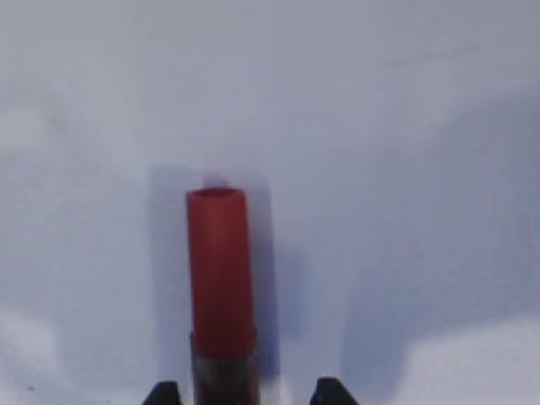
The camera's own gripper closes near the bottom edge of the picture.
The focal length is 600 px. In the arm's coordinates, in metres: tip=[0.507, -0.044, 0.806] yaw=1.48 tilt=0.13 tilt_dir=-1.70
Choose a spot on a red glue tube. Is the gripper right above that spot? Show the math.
Red glue tube: pixel (222, 368)
Spot straight below the gripper: (241, 397)
Gap right in the image: about -0.004 m
Gap up in the image: about 0.007 m
Image right, in the arm's axes = (cos(yaw), sin(yaw)) = (cos(1.48), sin(1.48)) = (0.091, 0.996)
Image up, in the arm's axes = (-sin(yaw), cos(yaw)) = (-0.996, 0.091)
Move = gap right * image right + gap up * image up = -0.004 * (0.091, 0.996) + 0.007 * (-0.996, 0.091) = (-0.007, -0.003) m
Goal = tip + move = (0.507, -0.044) + (-0.007, -0.003) = (0.500, -0.047) m
Length of the move = sqrt((-0.007)^2 + (-0.003)^2) = 0.008 m
Lined up (within 0.02 m)? 0.008 < 0.02, so yes
